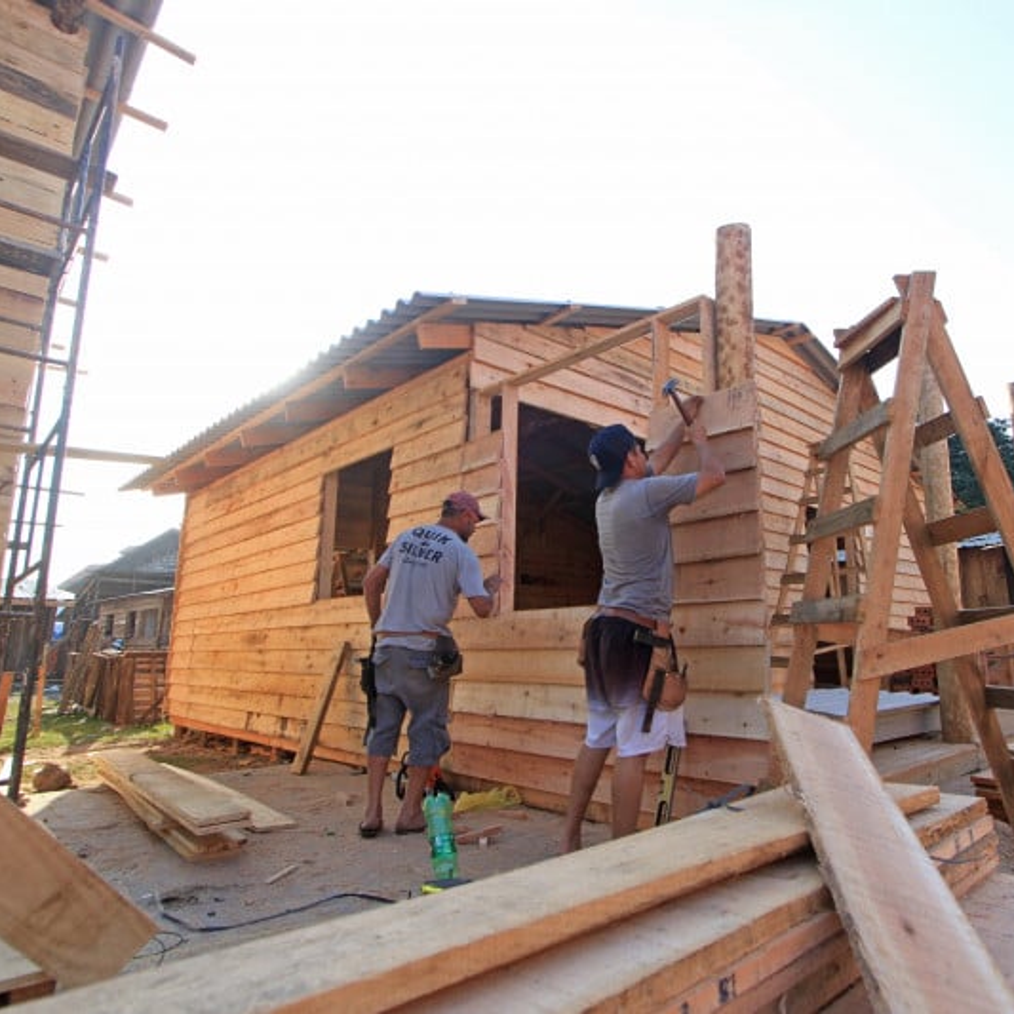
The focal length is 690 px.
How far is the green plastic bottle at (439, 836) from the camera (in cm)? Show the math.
Endpoints: (437, 790), (444, 881)
True size ≈ 39.6 cm
Size in the image = √((444 - 437)² + (881 - 790)²) = 91 px
Distance from the camera = focal length · true size / size in the image = 690 · 39.6 / 91 = 300.3 cm
